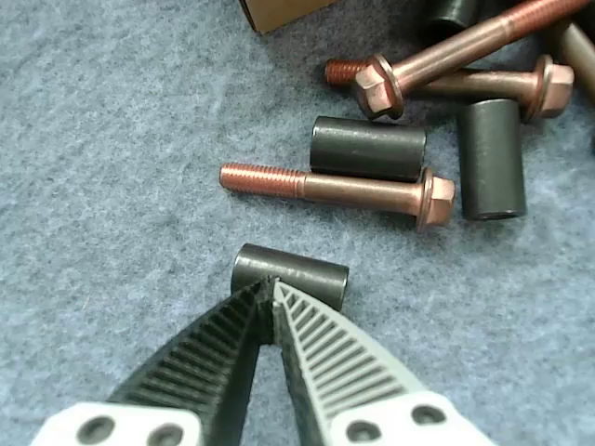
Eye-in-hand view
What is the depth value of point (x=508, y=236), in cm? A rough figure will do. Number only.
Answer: 13
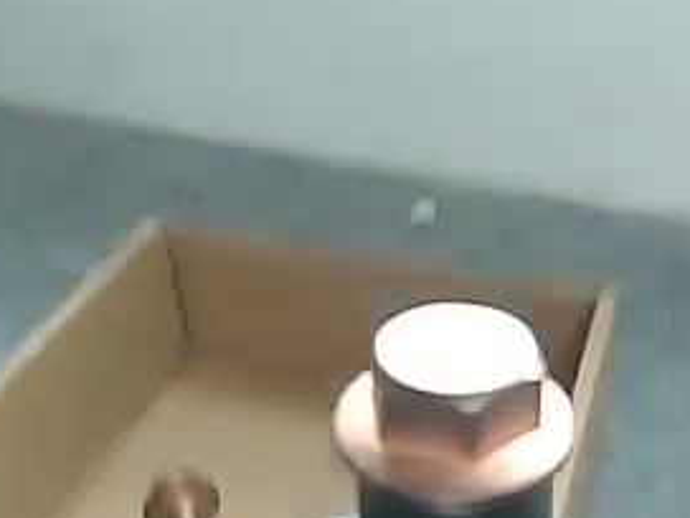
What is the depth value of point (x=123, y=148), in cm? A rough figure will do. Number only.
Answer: 56
